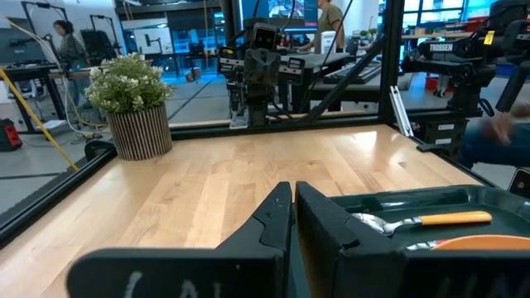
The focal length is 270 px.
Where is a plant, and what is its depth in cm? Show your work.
Position in the image: (127, 89)
Edge pixels: (119, 56), (133, 111)
Span in the image = sqrt((133 - 119)**2 + (111 - 56)**2) = 57 px
Physical span ~ 12.3 cm
Distance = focal length * physical span / span in the image = 270 * 12.3 / 57 = 58.3 cm
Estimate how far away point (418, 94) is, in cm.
423.6
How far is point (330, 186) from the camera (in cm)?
45.9
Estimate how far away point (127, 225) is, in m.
0.395
